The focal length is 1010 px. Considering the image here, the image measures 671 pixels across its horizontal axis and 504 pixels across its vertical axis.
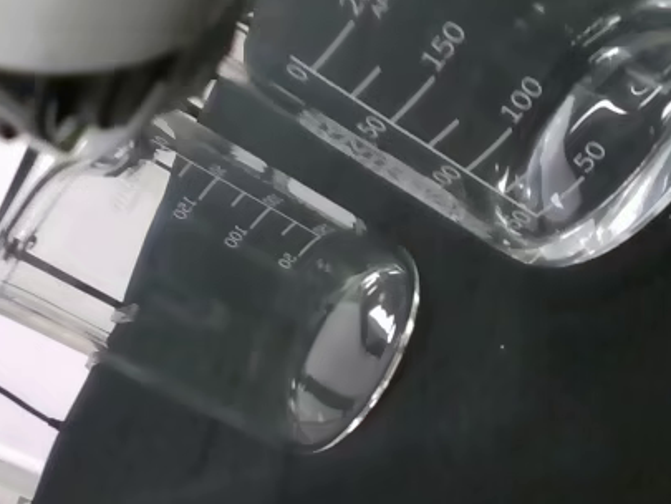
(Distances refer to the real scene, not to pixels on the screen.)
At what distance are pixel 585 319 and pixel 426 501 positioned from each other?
5.0 centimetres

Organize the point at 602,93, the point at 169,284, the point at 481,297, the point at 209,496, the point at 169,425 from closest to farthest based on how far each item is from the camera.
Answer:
the point at 602,93, the point at 481,297, the point at 169,284, the point at 209,496, the point at 169,425

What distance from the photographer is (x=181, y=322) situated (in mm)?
268

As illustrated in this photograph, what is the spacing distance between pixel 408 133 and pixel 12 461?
220.1 cm

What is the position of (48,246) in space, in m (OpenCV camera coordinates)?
(-0.066, -0.001, 0.231)

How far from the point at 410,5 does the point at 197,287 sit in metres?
0.124

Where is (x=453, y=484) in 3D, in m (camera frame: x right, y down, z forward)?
(0.023, 0.047, 0.202)

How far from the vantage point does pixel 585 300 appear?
195mm

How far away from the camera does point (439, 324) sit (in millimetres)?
240

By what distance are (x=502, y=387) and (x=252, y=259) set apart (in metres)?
0.093

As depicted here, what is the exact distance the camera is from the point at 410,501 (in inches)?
8.34

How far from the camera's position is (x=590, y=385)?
18.1 centimetres

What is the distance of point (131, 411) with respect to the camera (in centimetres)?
43.8

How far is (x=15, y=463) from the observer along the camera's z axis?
7.231ft

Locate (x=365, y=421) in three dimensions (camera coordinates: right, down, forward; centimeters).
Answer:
(0.7, 4.2, 24.7)

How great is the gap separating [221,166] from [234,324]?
52 mm

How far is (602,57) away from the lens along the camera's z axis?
183 millimetres

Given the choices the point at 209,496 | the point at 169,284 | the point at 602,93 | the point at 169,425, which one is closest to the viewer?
the point at 602,93

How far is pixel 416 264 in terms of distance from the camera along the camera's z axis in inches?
10.51

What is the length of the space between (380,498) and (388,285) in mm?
65

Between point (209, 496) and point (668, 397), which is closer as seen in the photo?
point (668, 397)

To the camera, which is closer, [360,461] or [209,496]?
[360,461]

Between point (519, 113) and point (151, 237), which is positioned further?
point (151, 237)
